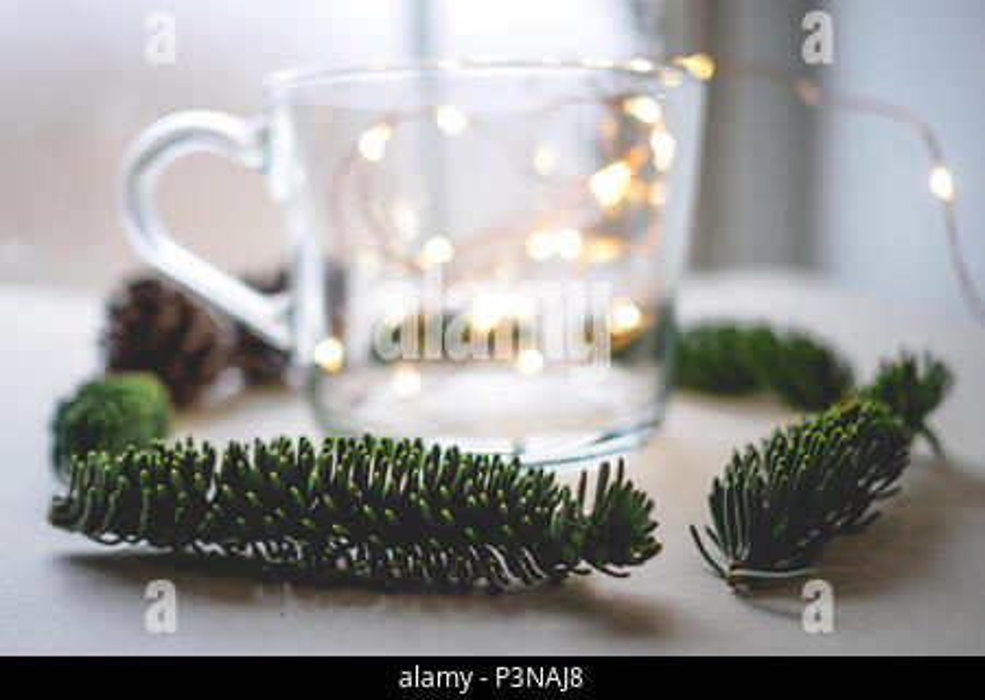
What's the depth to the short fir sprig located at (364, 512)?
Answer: ~253 mm
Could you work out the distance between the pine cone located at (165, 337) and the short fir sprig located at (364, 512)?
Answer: ~136 mm
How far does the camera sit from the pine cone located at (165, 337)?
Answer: ~371 mm
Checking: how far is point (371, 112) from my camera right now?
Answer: ~322 mm
